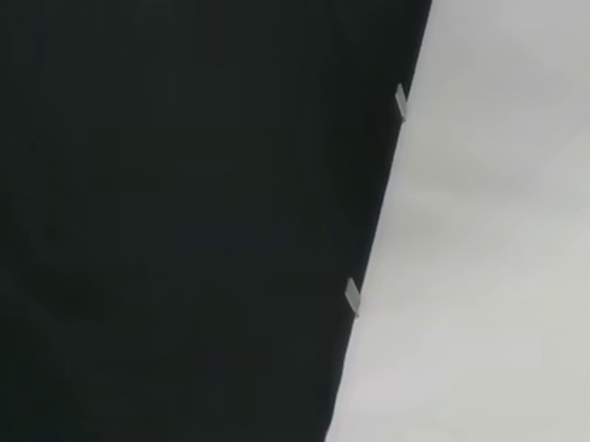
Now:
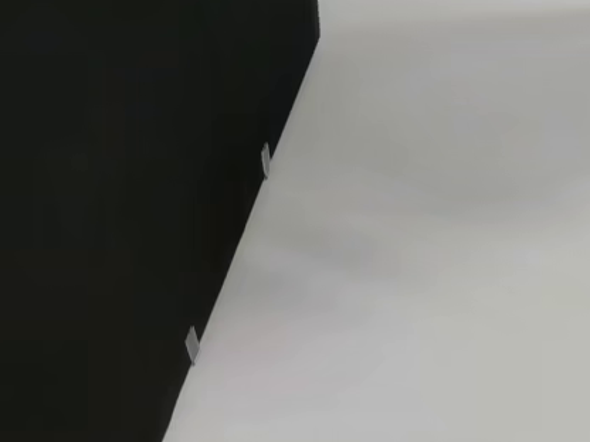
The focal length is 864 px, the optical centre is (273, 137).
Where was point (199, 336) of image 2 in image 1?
[358, 288]
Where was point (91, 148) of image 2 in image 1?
[216, 109]
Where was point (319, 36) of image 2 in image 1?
out of view
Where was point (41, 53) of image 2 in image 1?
[150, 18]
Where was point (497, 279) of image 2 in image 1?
out of view
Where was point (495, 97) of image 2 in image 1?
out of view
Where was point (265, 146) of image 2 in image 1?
[399, 87]
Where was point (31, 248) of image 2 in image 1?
[173, 215]
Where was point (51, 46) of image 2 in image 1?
[159, 10]
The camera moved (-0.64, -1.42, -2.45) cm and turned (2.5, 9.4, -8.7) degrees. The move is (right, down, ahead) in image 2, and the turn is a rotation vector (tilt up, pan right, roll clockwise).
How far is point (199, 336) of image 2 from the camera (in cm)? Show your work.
Match in image 1: (358, 288)
Lens distortion: small
Corrected for the turn = (358, 288) rotated by (-2.5, -9.4, 8.7) degrees = (190, 327)
Shift in x = 190 - 199 = -9 px, too small to triangulate
Estimated depth ≈ 86.3 cm
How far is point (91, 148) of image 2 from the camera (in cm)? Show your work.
Match in image 1: (216, 109)
Lens distortion: small
Corrected for the turn = (216, 109) rotated by (-2.5, -9.4, 8.7) degrees = (74, 127)
Shift in y = 127 - 148 = -21 px
Pixels from centre = 127 - 137 = -10 px
Depth = (focal length * move down - pixels from centre * move ahead) / shift = (864 * (-1.42) - (-10) * (-2.45)) / (-21) = (-1226.88 - 24.5) / (-21) = -1251.38 / (-21) = 59.6 cm
